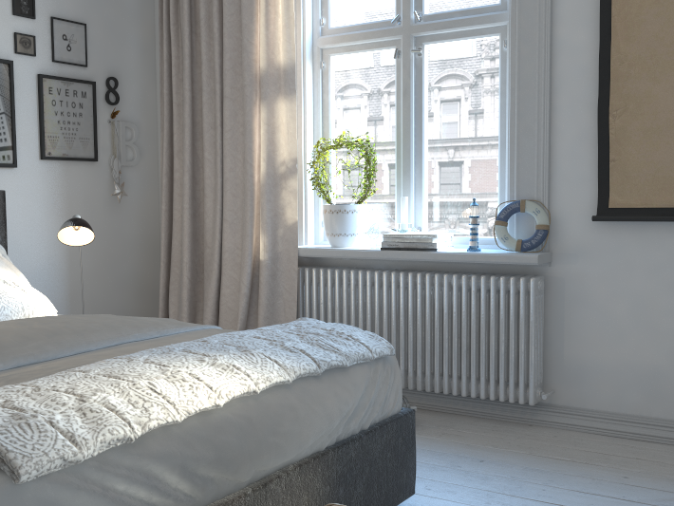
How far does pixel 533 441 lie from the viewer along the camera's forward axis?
11.3 feet

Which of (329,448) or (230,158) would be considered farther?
(230,158)

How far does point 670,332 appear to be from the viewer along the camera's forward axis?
345 centimetres

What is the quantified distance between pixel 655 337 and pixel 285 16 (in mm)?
2184

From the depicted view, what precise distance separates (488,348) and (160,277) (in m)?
1.75

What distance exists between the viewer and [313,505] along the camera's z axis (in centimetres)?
220

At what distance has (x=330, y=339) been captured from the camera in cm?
246

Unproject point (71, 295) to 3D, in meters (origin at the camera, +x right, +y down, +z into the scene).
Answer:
(-1.37, 0.22, 4.27)

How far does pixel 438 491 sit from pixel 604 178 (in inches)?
58.7

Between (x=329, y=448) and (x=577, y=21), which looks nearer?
(x=329, y=448)

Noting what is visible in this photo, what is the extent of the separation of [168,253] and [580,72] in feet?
7.28

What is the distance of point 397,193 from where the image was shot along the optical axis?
13.6ft

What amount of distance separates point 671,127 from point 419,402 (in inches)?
64.1

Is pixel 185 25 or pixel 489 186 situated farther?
pixel 185 25

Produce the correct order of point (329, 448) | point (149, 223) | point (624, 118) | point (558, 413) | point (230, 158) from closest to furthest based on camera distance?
point (329, 448) → point (624, 118) → point (558, 413) → point (230, 158) → point (149, 223)

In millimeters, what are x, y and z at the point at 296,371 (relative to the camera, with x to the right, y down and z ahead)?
(-104, 305, 2154)

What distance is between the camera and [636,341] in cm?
351

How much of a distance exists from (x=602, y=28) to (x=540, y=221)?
810 mm

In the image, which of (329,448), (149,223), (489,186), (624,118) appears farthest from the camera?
(149,223)

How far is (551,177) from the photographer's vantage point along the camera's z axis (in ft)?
12.0

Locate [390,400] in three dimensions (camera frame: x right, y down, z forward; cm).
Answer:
(16, 45, 259)

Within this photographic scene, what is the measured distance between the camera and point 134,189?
464cm

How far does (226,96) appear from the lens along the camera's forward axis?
419cm
